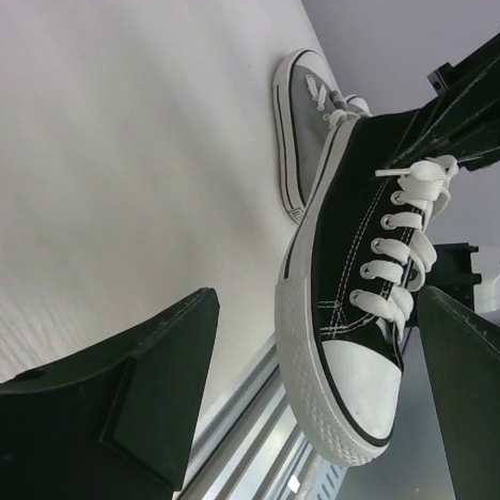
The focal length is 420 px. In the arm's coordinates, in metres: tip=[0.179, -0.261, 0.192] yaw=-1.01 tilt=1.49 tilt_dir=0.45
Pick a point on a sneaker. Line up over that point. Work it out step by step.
Sneaker: pixel (361, 251)
Going straight down, the gripper lands at: (67, 374)
Gap right in the picture ≈ 0.065 m
Gap up in the picture ≈ 0.057 m
Picture right, in the arm's axes = (cos(yaw), sin(yaw)) = (cos(-1.01), sin(-1.01)) = (0.532, -0.847)
Picture up, in the arm's axes = (-sin(yaw), cos(yaw)) = (0.847, 0.532)
Move = gap right × picture right + gap up × picture up = 0.065 × (0.532, -0.847) + 0.057 × (0.847, 0.532) = (0.083, -0.025) m
New position = tip + move = (0.179, -0.261) + (0.083, -0.025) = (0.262, -0.286) m
Distance to move = √(0.083² + (-0.025)²) = 0.087 m
Already lined up (within 0.02 m)? 0.087 ≥ 0.02, so no
